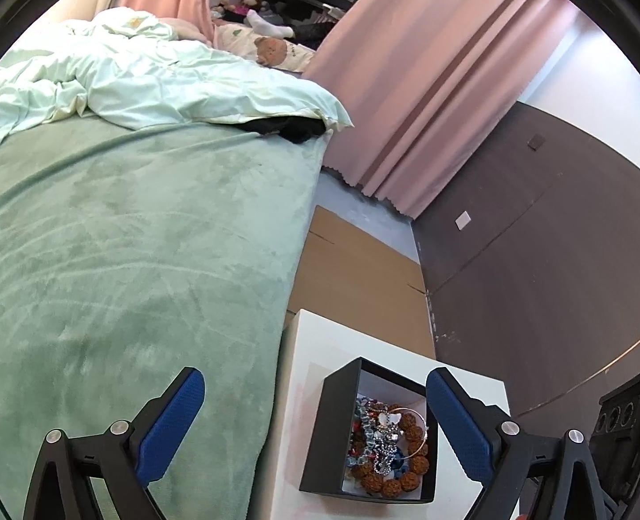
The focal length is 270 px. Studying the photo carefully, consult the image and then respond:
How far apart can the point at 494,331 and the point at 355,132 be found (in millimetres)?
1211

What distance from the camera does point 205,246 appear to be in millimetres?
284

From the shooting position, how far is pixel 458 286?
3.704ft

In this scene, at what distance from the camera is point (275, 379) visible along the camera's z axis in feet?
0.787

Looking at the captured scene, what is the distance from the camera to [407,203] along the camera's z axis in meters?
1.645

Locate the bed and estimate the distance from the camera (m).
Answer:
(111,258), 0.211 m

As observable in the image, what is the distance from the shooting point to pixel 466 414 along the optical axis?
2.73 inches

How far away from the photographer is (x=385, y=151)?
1445 mm

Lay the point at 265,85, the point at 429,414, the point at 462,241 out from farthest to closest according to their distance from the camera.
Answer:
the point at 462,241
the point at 265,85
the point at 429,414

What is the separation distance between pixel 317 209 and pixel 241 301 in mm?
1113

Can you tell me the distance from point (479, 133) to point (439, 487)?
1669mm

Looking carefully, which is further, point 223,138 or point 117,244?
point 223,138

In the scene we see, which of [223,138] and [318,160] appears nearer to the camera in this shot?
[223,138]

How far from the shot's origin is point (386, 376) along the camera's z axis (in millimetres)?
225

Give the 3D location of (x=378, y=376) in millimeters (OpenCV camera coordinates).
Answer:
(53, 104, 226)

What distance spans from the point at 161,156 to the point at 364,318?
2.794ft

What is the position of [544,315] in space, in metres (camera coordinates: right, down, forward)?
(0.741, 0.154, 0.660)

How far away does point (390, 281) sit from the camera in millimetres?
1227
